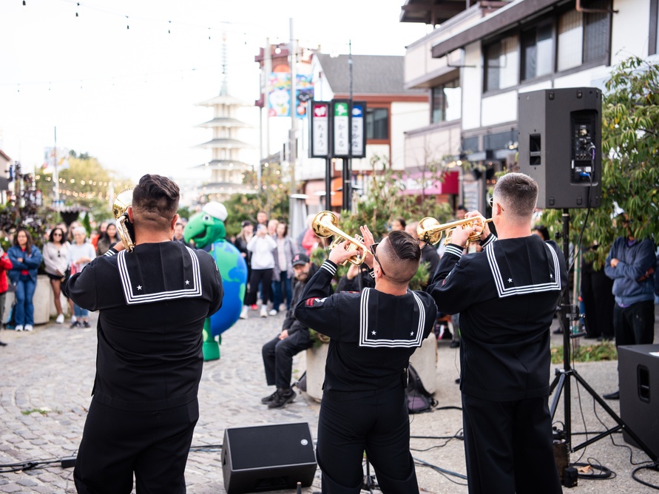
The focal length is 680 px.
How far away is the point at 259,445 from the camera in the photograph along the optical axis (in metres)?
4.90

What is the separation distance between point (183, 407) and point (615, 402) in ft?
16.7

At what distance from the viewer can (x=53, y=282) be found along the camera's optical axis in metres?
12.9

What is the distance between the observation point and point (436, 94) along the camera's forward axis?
23.9 metres

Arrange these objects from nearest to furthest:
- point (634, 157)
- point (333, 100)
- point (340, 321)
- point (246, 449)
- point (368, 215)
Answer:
point (340, 321) < point (246, 449) < point (634, 157) < point (368, 215) < point (333, 100)

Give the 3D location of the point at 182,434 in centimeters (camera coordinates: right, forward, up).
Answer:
(-72, 334, -91)

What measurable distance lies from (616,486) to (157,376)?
11.5 feet

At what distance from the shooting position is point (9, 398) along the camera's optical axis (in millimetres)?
7615

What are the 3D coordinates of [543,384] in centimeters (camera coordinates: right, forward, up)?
(118, 377, -76)

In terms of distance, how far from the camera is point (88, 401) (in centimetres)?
752

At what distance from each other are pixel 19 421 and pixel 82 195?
192ft

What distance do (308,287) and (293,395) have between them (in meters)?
3.92

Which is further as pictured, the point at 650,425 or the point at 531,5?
the point at 531,5

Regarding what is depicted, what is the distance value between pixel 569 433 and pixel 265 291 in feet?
30.3

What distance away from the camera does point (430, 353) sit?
7347 millimetres

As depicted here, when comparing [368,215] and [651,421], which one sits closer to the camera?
[651,421]

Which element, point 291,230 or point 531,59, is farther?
point 291,230

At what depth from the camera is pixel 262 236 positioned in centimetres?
1358

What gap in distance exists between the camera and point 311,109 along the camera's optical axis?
13527 mm

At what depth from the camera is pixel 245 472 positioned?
15.4 ft

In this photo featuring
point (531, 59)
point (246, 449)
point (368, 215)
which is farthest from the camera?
point (531, 59)

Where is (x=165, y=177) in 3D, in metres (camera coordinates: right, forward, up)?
(-0.83, 3.47, 0.35)

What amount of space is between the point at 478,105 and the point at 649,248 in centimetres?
1291
